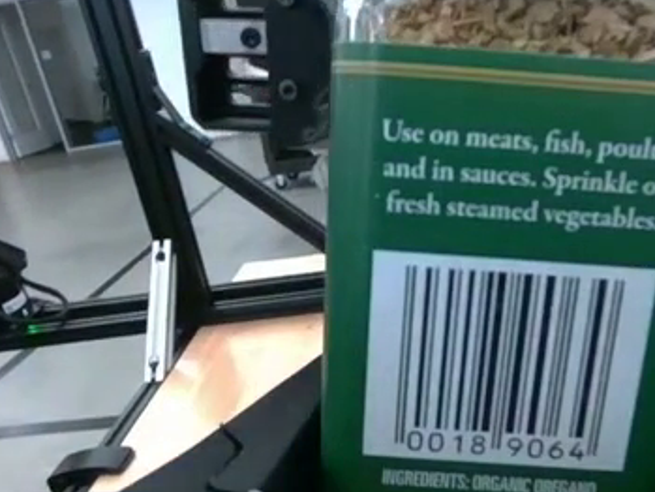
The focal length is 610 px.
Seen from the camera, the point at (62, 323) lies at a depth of 76 centimeters.
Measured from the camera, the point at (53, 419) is 224 centimeters away.
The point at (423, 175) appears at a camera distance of 6 centimeters.
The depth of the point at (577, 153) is 6 centimeters.
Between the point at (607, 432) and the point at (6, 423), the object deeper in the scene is the point at (6, 423).
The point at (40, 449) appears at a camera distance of 208 centimeters.
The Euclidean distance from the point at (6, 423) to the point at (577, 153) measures 260 centimeters.
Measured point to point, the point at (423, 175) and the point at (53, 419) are 246 centimeters apart.
